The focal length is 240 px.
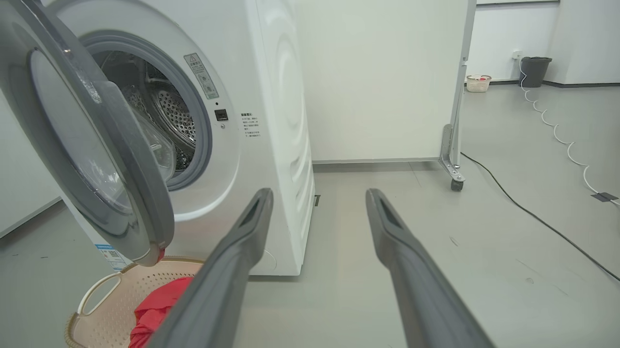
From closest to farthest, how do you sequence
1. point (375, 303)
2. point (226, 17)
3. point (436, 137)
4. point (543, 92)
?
point (226, 17)
point (375, 303)
point (436, 137)
point (543, 92)

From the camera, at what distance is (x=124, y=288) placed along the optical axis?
549 mm

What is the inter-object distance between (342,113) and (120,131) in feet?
2.913

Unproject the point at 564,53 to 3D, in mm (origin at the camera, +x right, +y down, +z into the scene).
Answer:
(2700, -1240, 2296)

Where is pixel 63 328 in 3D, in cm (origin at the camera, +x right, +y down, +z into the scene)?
(-63.3, 40.9, 57.7)

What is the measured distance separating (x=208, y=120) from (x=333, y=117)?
2.235 ft

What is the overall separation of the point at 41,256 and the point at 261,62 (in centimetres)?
115.1

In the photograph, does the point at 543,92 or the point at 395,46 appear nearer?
the point at 395,46

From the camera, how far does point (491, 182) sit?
96.2cm

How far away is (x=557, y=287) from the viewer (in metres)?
0.531

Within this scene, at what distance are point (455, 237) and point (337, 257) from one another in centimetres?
37.0

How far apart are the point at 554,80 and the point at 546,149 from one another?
2.177 m

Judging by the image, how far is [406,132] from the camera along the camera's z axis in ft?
3.423

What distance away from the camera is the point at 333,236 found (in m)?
0.786

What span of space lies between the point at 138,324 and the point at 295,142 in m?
0.563

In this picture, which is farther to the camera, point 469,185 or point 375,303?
point 469,185

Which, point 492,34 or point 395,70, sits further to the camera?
point 492,34

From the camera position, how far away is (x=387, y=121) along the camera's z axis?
3.376 feet

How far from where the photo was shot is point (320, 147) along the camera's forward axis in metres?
1.123

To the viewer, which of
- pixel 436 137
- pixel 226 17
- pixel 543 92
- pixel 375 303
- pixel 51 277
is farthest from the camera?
pixel 543 92

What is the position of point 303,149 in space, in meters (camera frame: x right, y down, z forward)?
(-0.009, -0.075, 0.783)

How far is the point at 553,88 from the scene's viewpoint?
235.0 centimetres

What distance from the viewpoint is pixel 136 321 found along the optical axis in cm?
55.5
